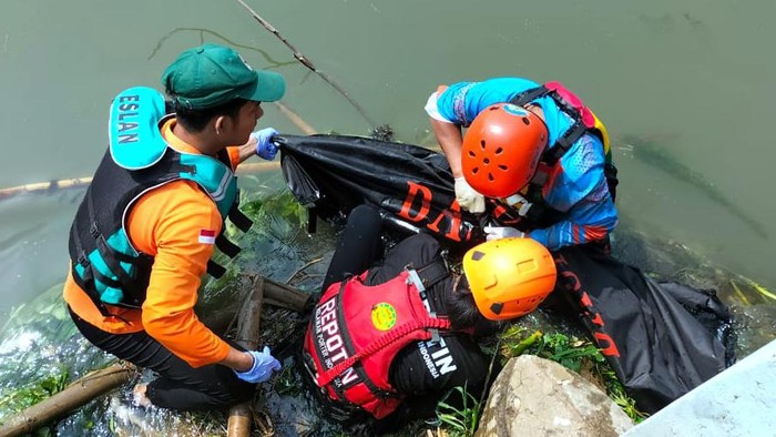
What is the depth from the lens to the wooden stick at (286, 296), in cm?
321.9
